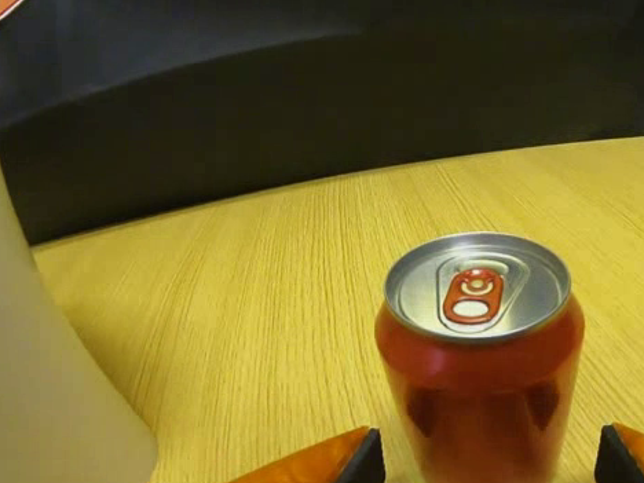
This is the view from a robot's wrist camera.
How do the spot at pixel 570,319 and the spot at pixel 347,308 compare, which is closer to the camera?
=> spot at pixel 570,319
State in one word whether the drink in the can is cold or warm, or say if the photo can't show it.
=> Unknown
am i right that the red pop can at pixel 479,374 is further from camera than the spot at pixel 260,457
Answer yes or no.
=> no
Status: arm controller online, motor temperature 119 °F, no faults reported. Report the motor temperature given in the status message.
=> 119 °F
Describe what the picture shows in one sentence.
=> A red can with a silver top and a red pull tab stands on a light wood-grain surface, with orange and black gripper fingers at the bottom edge, a pale object at the left and a dark area behind.
